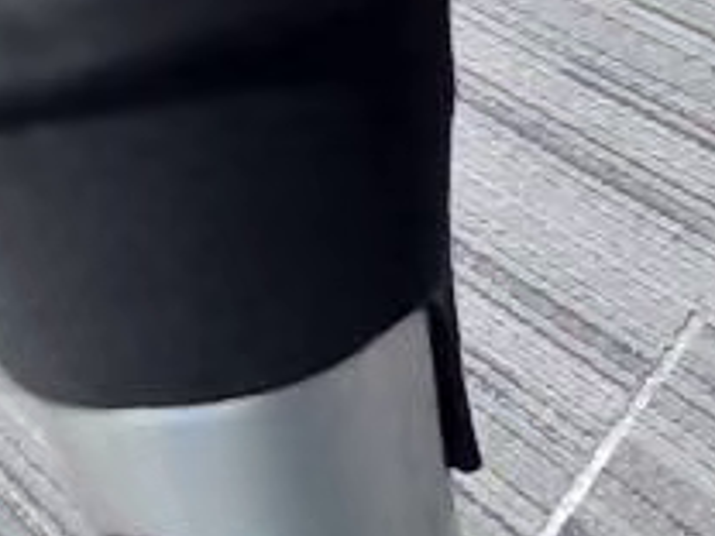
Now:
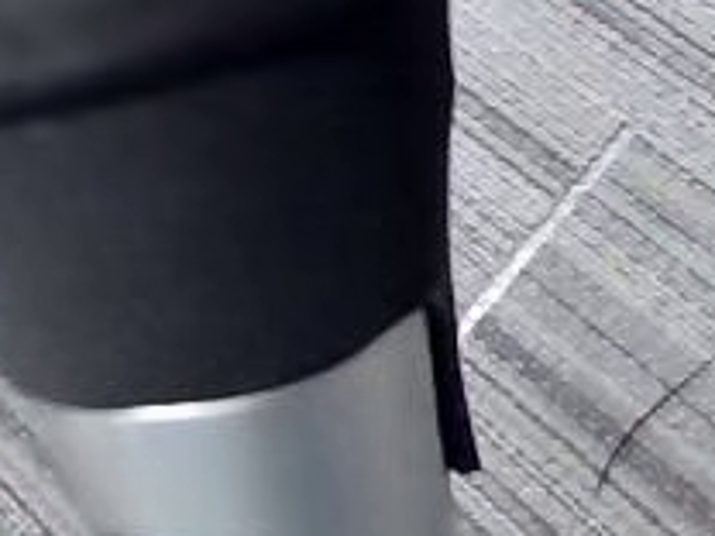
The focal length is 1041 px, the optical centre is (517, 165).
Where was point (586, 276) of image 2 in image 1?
[668, 470]
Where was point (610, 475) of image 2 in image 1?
out of view
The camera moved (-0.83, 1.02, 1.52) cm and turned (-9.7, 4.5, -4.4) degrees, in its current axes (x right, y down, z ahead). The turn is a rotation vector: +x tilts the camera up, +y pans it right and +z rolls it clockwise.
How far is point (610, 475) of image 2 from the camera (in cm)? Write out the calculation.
Same point in image 1: out of view, so can't triangulate
Depth ≈ 46.2 cm
